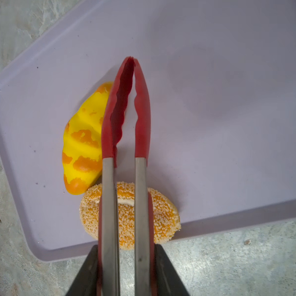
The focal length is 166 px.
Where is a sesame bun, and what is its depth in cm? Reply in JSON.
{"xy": [165, 217], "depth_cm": 15.6}
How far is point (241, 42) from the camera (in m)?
0.15
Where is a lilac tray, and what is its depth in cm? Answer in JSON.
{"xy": [231, 102], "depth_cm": 15.7}
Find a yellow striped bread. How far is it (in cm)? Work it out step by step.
Location: (82, 143)
Endpoints: (77, 194), (89, 97)
Size in the image = √((89 - 77)² + (194 - 97)²) = 98 px
Real size ≈ 10.4 cm
Depth = focal length · real size / size in the image = 166 · 10.4 / 98 = 17.6 cm
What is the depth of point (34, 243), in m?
0.26
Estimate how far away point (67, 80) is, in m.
0.22
